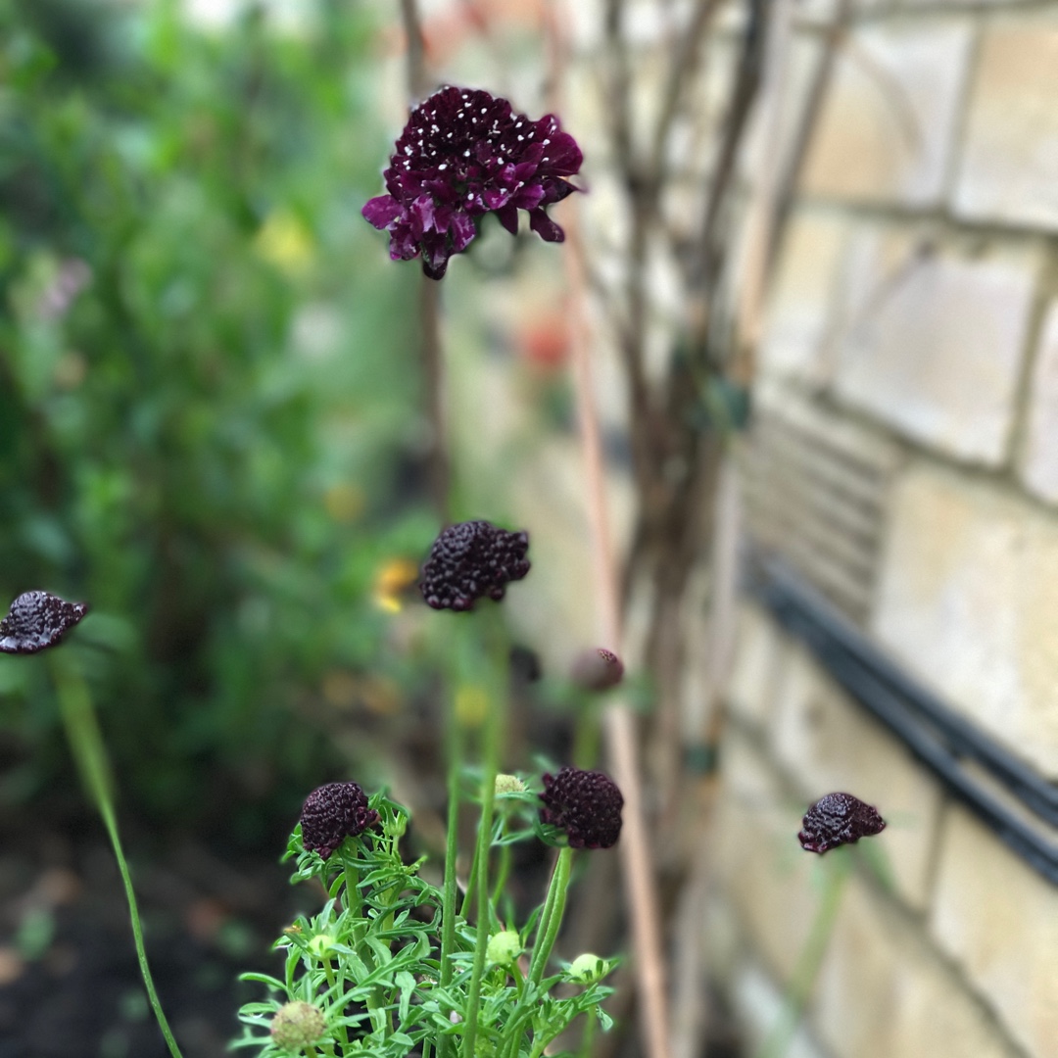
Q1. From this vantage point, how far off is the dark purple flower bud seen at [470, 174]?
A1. Estimated at 0.459 m.

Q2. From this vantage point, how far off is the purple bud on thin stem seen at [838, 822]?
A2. Estimated at 0.488 m.

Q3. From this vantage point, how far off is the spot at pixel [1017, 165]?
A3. Estimated at 0.662 m.

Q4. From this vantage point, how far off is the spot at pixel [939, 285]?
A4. Estimated at 0.730 m.

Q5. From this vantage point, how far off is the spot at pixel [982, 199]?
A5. Estimated at 0.690 m.

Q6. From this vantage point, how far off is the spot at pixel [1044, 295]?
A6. Estimated at 0.651 m.

